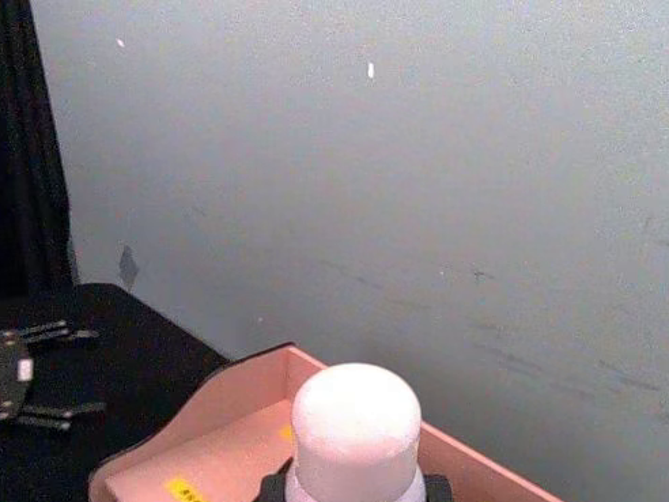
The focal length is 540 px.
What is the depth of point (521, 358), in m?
0.419
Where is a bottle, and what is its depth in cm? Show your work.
Position in the image: (355, 499)
Edge pixels: (286, 487), (424, 482)
Span in pixels = √((424 - 286)² + (487 - 482)²) = 138 px
True span ≈ 3.7 cm
Depth = focal length × true span / span in pixels = 540 × 3.7 / 138 = 14.5 cm
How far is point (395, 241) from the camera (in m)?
0.474
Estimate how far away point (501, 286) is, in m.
0.414
